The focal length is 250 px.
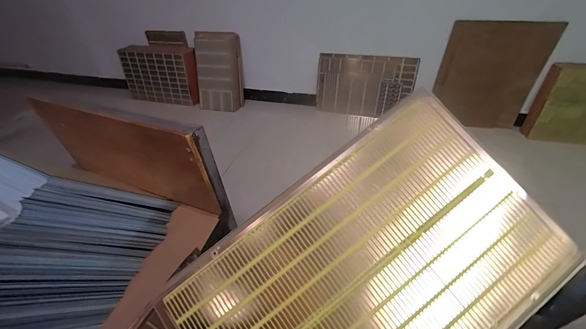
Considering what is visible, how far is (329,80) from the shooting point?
68.27 inches

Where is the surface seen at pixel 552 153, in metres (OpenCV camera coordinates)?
(1.450, -0.064, 1.419)

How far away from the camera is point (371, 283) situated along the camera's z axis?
0.27 meters

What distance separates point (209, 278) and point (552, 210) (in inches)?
77.47

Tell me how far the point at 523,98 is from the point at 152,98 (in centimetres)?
240.6

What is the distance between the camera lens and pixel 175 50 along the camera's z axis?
1719mm

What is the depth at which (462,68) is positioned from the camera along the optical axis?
4.713ft

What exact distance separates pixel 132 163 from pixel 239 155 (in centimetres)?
72.0

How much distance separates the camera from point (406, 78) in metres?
1.55

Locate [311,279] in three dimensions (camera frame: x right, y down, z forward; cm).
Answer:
(2.0, 12.5, 27.6)

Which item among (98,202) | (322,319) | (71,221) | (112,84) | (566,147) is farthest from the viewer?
(112,84)

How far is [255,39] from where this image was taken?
1730 mm

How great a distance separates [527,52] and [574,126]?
0.46m

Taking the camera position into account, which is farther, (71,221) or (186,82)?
(186,82)

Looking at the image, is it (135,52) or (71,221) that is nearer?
(71,221)

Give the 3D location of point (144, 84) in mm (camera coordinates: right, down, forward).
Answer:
(-1068, -578, 1821)

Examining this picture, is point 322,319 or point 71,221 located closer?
point 322,319

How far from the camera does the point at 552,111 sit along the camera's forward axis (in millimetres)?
1363

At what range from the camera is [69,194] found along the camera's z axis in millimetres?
474

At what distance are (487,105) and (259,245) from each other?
1766 millimetres

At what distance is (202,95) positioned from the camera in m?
1.82

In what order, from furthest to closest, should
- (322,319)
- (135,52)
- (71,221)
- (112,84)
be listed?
(112,84) > (135,52) > (71,221) > (322,319)

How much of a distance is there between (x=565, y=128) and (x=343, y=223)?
5.846 ft
